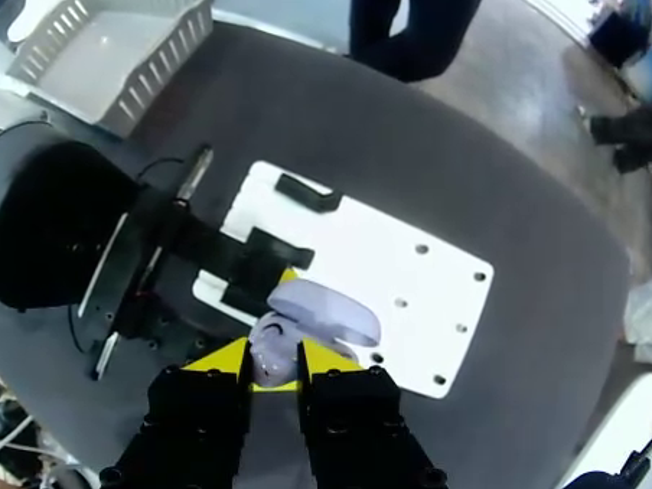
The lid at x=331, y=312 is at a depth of 11 cm.
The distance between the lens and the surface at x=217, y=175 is 31 cm.
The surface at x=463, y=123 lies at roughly 35 cm from the camera.
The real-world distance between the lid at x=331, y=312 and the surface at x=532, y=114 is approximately 167 cm.
